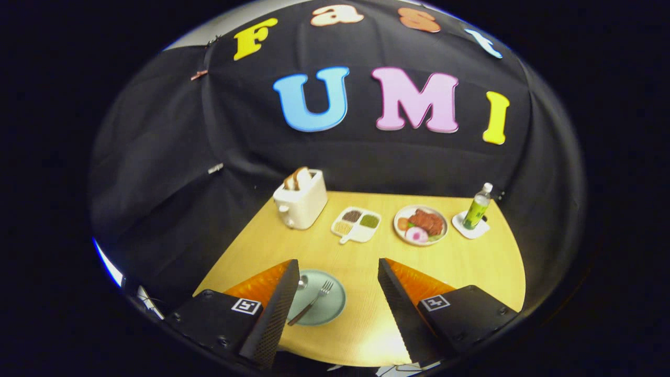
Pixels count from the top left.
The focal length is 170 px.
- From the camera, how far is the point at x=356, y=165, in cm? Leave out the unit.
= 69.8
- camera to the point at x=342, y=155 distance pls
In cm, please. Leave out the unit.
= 67.9
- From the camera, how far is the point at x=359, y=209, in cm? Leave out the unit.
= 70.1
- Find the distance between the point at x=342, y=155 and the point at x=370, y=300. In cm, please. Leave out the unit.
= 59.2
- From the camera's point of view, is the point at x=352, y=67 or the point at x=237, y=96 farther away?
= point at x=237, y=96
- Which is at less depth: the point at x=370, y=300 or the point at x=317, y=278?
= point at x=370, y=300
